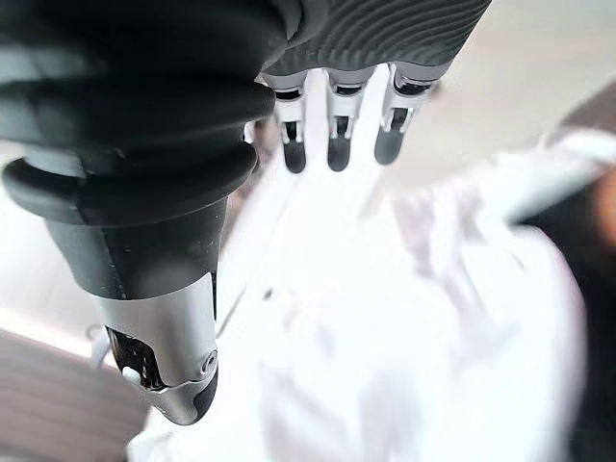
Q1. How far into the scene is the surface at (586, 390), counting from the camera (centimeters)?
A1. 16.5 cm, roughly.

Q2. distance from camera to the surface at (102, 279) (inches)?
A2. It's 2.6 in away.

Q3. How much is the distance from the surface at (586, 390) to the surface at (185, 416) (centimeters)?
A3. Close to 20.9 cm.

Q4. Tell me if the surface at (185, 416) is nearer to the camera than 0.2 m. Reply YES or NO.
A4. YES

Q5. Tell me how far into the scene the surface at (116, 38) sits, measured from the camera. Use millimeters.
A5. It's 40 mm away.

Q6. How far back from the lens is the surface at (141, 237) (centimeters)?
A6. 6.0 cm.

